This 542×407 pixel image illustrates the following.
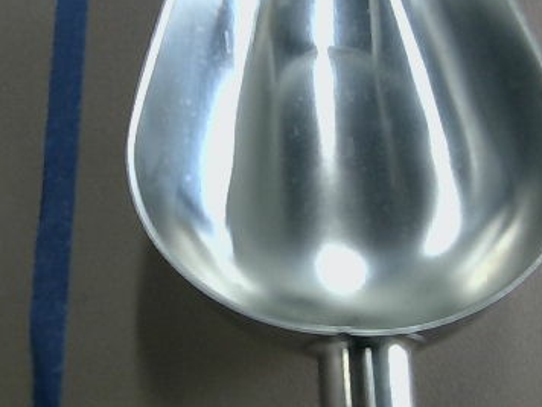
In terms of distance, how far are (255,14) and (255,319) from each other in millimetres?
95

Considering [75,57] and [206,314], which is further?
[75,57]

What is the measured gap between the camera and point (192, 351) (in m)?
0.185

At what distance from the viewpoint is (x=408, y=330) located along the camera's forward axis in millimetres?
160

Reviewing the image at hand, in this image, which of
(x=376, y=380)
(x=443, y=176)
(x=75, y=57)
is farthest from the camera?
(x=75, y=57)

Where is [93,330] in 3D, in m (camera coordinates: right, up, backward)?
(-0.047, -0.033, -0.187)

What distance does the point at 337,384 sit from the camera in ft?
0.541

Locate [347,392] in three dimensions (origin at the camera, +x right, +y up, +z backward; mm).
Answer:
(18, -44, -163)

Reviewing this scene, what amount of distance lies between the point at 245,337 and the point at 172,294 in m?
0.023

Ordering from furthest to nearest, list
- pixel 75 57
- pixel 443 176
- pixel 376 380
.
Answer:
1. pixel 75 57
2. pixel 443 176
3. pixel 376 380

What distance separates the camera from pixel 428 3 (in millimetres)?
200

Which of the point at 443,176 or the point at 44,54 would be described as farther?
the point at 44,54

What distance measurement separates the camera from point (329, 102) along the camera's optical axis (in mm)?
196

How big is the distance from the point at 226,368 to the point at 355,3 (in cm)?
11.0

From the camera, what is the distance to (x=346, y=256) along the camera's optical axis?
0.592 feet

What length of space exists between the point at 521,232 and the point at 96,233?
0.111 metres

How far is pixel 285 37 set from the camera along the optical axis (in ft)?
0.670

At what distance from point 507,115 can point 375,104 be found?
35 mm

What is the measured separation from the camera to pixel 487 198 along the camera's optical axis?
0.578 ft

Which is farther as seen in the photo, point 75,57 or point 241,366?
point 75,57

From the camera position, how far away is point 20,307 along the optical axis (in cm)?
19.0

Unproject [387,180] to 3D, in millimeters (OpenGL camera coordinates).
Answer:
(31, 6, -186)

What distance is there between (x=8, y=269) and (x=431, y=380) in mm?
117
